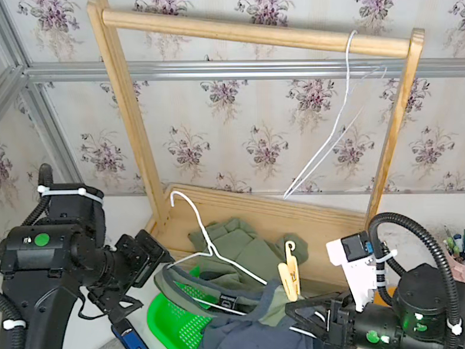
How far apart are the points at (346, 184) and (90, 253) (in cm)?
87.6
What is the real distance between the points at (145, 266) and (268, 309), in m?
0.189
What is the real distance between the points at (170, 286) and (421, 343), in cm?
45.7
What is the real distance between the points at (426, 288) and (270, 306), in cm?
23.6
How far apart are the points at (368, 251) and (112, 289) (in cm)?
36.1
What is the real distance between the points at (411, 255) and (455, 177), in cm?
31.9
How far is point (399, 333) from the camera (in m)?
0.491
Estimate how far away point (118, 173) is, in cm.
121.0
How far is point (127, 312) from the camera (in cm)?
66.4
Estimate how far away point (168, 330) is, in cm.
95.5
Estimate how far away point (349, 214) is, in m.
1.129
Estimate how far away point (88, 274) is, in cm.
55.0
